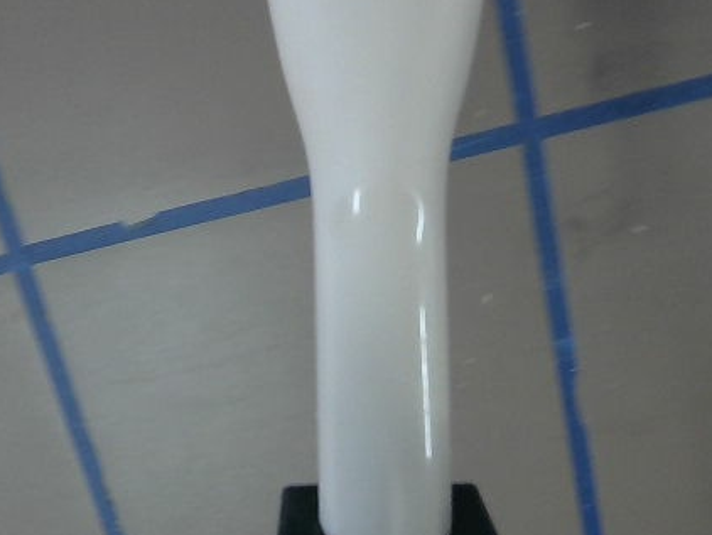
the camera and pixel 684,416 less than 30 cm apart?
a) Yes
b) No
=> b
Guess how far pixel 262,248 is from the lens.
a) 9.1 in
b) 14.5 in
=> b
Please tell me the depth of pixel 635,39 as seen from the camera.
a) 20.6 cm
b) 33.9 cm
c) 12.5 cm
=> b
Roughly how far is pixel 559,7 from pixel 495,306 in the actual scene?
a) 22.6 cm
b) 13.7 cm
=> b
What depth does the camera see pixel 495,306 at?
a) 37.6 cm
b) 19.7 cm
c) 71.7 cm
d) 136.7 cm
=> a
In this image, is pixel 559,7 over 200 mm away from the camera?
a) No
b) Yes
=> b
